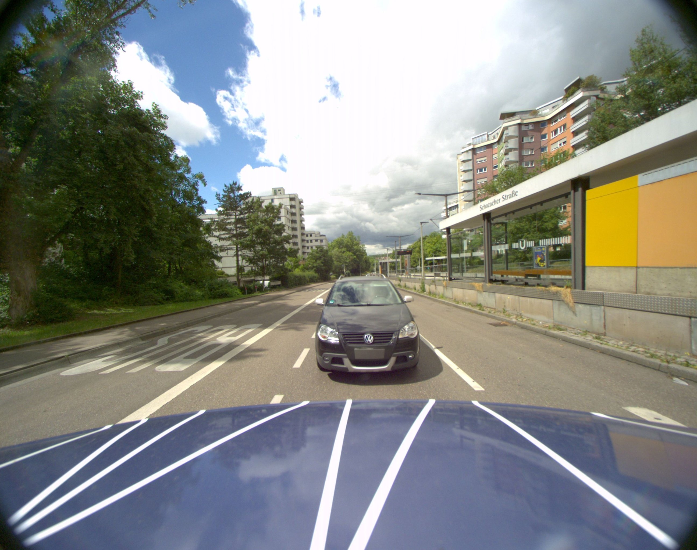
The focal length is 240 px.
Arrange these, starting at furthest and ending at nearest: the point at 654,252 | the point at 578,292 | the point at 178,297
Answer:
the point at 178,297
the point at 578,292
the point at 654,252

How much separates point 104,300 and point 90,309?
1.45m

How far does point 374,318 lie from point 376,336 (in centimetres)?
56

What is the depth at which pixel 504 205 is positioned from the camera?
744cm

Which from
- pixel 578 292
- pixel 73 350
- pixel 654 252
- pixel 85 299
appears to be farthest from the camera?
pixel 85 299

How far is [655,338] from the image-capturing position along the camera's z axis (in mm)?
3919

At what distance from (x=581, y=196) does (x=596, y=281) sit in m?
1.78

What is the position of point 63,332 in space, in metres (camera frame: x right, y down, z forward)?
(-8.28, 1.60, 7.08)

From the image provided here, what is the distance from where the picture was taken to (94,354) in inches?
209

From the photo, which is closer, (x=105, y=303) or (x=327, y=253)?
(x=105, y=303)

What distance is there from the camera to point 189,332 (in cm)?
783

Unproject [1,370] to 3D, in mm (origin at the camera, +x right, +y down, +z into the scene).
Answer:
(-6407, 1701, 4502)

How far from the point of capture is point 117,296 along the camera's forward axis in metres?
13.8

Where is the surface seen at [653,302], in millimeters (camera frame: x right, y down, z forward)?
(4927, 403, 3966)

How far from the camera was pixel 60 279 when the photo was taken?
13837 millimetres

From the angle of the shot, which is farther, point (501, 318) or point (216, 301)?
point (216, 301)

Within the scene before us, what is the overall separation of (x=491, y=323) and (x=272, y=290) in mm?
22623

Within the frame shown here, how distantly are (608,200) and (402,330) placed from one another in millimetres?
4713

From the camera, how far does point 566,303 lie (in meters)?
5.49

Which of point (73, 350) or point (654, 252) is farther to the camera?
point (73, 350)

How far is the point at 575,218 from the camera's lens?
525cm

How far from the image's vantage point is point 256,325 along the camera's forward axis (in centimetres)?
862

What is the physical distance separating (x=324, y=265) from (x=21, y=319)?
41.4 meters
